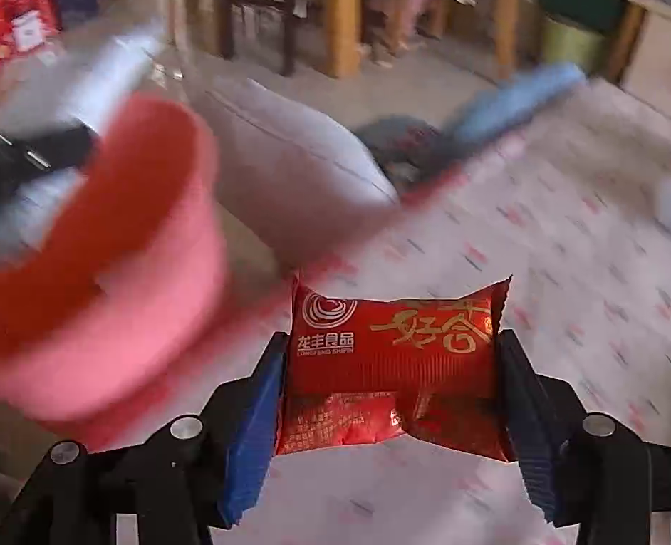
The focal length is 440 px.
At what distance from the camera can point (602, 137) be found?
1.012 feet

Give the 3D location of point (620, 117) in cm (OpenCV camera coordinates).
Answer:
(26.8, -14.5, 33.3)

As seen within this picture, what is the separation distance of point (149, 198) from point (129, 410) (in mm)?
179

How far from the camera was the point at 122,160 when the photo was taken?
0.940 feet

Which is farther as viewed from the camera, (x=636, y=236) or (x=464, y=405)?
(x=636, y=236)

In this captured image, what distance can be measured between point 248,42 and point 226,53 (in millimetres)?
164

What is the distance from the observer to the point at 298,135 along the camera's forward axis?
295 mm

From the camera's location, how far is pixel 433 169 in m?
0.325

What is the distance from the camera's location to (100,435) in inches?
6.77

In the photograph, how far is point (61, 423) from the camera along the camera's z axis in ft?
0.586

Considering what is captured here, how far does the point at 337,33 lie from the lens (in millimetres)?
1187

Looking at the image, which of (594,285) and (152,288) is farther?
(594,285)

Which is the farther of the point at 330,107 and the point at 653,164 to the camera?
the point at 330,107

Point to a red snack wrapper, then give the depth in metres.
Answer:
(395,365), 0.098 metres

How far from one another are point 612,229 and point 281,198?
23.1 centimetres

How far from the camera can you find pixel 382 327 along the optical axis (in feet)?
0.340

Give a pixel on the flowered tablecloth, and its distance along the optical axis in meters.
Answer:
(538, 258), 0.228 meters

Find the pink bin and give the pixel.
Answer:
(96, 273)

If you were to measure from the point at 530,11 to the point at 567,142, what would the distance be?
1282 mm

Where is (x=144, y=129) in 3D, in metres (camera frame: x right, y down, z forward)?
(-0.133, -0.093, 0.267)
